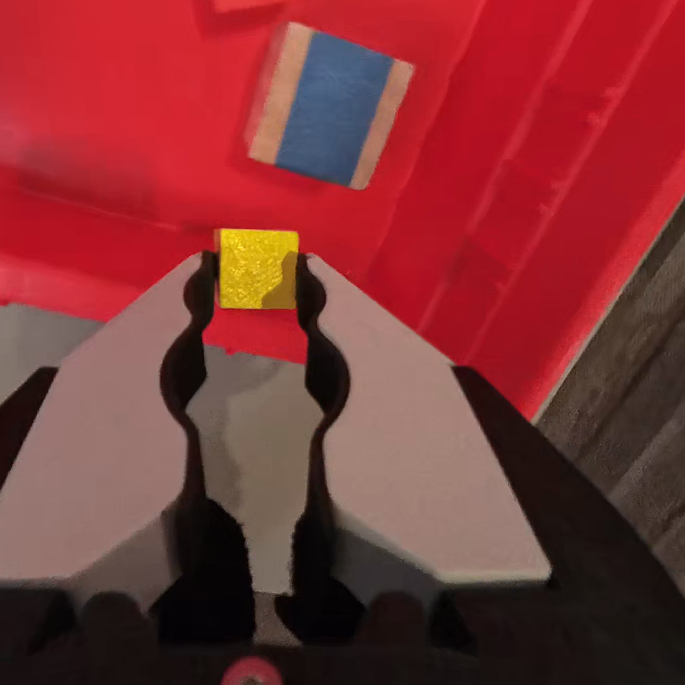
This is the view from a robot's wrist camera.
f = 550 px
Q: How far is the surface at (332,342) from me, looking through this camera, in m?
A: ~0.101 m.
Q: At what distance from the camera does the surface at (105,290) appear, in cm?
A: ~16.0 cm.
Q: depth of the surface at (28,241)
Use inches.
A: ~6.3 in.
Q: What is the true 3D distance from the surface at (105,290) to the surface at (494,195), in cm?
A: ~12.2 cm.
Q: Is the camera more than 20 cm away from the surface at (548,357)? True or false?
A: False.
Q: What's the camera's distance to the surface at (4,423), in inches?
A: ~3.0 in.
